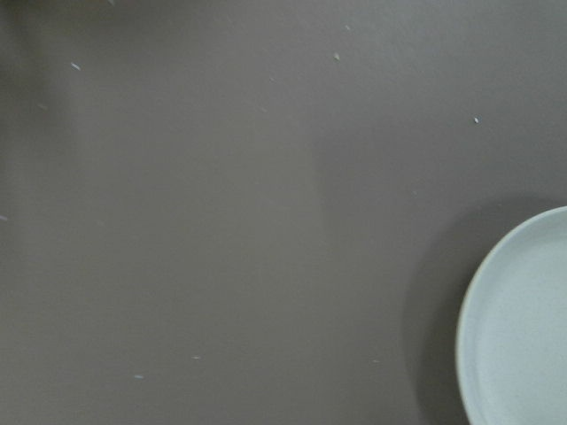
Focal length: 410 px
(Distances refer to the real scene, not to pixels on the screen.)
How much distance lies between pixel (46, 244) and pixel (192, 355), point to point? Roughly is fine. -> 10 cm
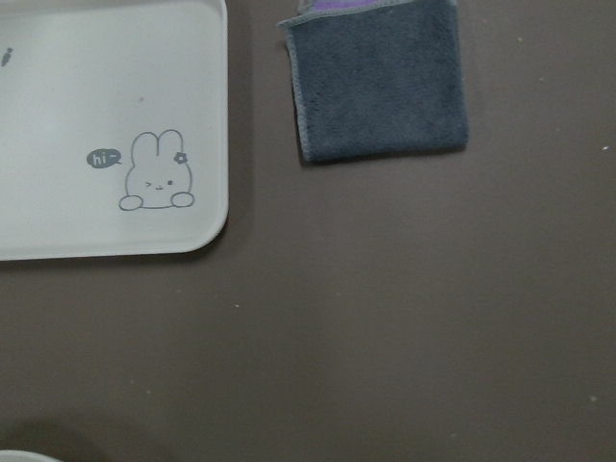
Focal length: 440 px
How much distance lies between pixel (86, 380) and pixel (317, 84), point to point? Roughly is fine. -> 28 cm
